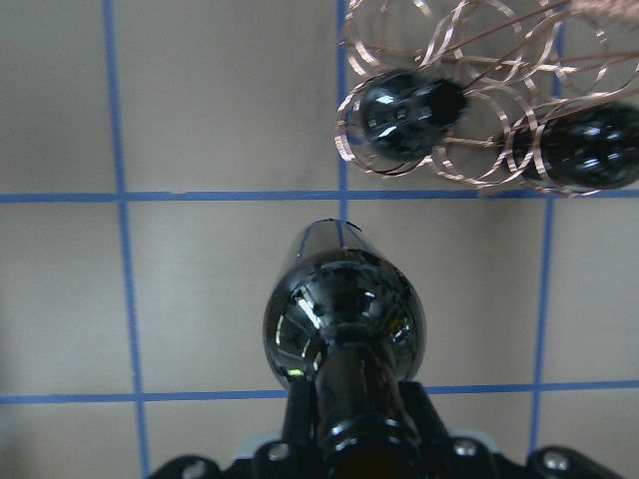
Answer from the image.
Q1. What is the depth value of the spot at pixel (x=11, y=409)?
A1. Looks like 0.548 m.

Q2. please estimate depth for the spot at pixel (x=274, y=132)
A2. It's 0.503 m away.

Q3. I need to know: is the spot at pixel (x=597, y=62) over 0.2 m from the camera?
A3. Yes

Q4. From the spot at pixel (x=11, y=409), how far is the spot at pixel (x=103, y=31)?
A4. About 0.447 m apart.

Q5. Find the distance between the spot at pixel (x=129, y=141) and the camera.
A5. It's about 0.499 m away.

Q6. I want to know how far the spot at pixel (x=103, y=31) is from the camera.
A6. Close to 0.479 m.

